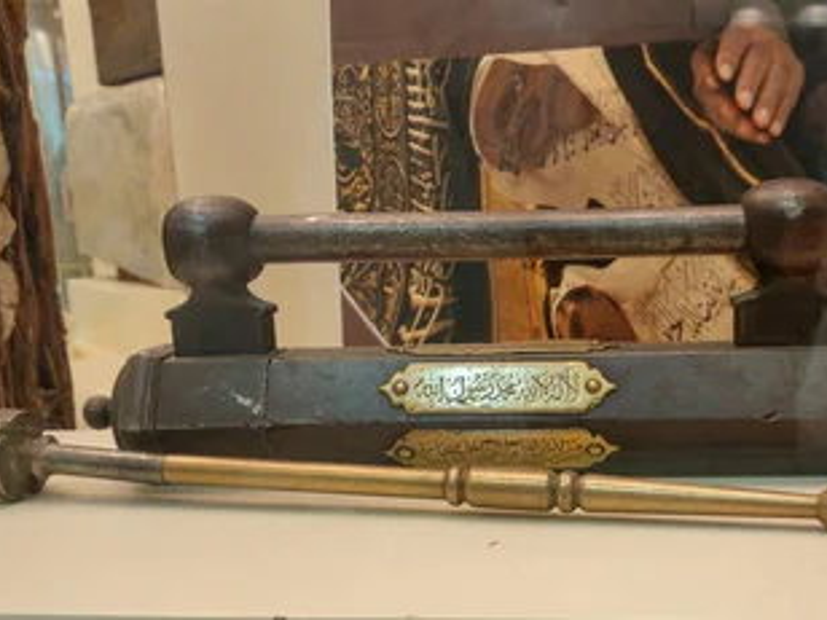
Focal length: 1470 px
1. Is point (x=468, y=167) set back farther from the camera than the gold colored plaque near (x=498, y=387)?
yes
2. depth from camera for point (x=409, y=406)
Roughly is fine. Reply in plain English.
Along the camera's viewing axis, point (x=409, y=406) is 50 cm out.
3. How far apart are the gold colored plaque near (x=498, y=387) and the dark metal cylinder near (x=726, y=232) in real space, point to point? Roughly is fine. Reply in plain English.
As the crow flies, the gold colored plaque near (x=498, y=387) to the dark metal cylinder near (x=726, y=232) is 10 cm.
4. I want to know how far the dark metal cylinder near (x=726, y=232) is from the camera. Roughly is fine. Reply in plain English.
The photo places the dark metal cylinder near (x=726, y=232) at a depth of 51 cm.
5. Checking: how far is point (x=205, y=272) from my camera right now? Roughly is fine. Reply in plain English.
In camera coordinates, point (x=205, y=272) has a depth of 53 cm.
